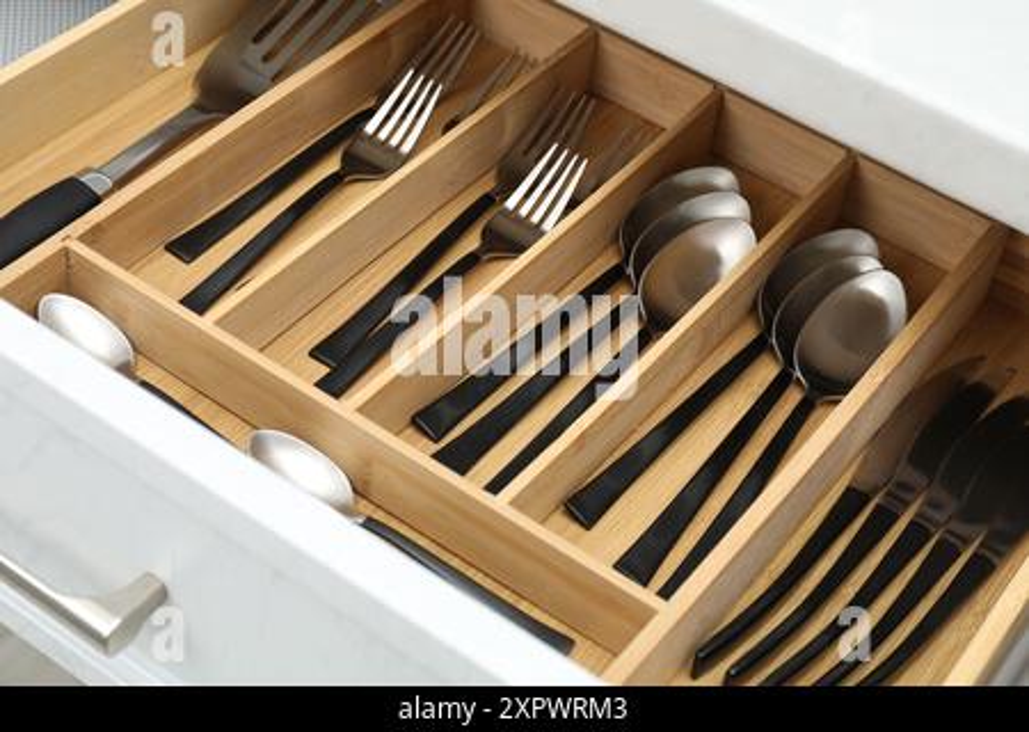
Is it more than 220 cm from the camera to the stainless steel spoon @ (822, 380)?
No.
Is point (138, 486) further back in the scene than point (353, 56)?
No.
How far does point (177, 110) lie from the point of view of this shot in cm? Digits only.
124.1
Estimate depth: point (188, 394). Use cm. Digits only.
112.8
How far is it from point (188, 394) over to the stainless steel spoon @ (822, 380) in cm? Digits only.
29.0
